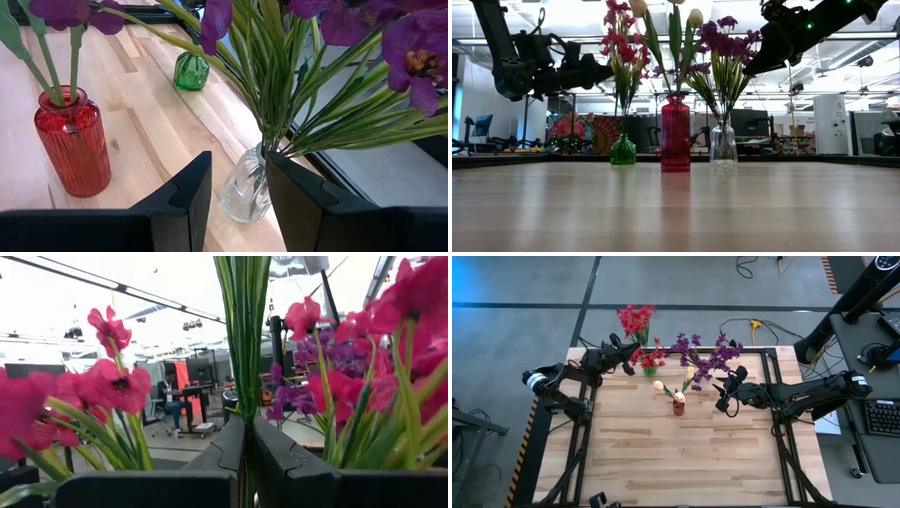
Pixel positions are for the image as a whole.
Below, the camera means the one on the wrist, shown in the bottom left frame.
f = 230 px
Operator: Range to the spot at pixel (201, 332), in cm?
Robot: 479.3 cm
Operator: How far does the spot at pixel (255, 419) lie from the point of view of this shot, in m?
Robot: 0.099 m
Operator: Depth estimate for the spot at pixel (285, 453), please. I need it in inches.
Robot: 2.6 in
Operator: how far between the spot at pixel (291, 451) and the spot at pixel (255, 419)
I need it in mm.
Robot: 31 mm
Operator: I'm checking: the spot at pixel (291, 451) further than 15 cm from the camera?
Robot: no
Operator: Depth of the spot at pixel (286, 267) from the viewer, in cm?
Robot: 370.3 cm
